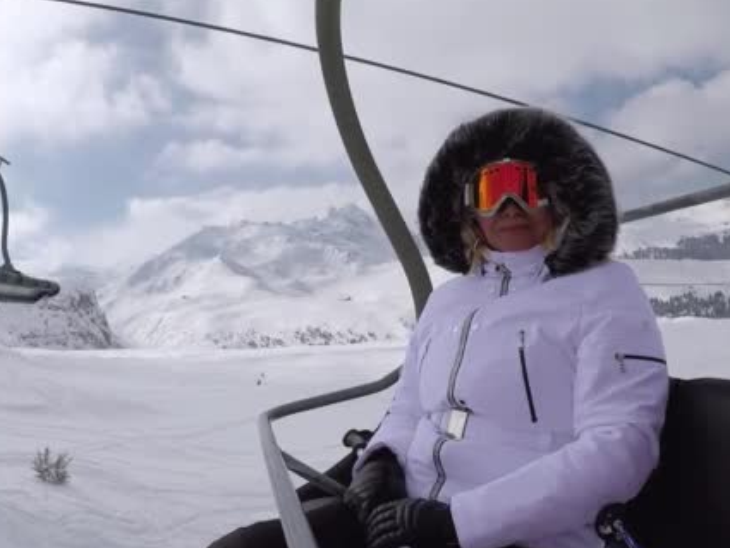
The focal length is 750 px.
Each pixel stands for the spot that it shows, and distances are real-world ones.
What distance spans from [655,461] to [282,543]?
700 mm

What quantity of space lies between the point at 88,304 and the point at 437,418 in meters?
40.6

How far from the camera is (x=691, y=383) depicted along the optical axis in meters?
1.30

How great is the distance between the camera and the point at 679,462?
127 cm

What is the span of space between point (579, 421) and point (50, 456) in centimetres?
274

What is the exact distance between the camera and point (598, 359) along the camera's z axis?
1.32 m

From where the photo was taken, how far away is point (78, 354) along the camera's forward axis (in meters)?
9.97

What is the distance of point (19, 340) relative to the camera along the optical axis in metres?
35.2

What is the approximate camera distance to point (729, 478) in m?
1.16

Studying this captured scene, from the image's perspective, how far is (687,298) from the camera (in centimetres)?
5010

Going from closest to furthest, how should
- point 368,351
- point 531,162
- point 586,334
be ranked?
point 586,334
point 531,162
point 368,351

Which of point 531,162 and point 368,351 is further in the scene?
point 368,351

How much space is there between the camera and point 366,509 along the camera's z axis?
1.47 metres

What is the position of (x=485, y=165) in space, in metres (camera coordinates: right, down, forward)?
(0.28, -0.25, 1.74)

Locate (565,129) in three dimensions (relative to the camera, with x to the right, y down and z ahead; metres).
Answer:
(0.47, -0.34, 1.72)

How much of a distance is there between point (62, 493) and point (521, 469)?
7.38 feet

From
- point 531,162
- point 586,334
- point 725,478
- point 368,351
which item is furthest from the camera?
point 368,351

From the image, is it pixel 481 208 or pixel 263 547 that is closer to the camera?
pixel 263 547

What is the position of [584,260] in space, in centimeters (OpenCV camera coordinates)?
(46, -3, 153)

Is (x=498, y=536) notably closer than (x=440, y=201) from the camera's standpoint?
Yes

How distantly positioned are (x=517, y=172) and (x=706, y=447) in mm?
703

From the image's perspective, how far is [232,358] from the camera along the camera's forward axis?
10943mm

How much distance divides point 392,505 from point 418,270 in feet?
3.00
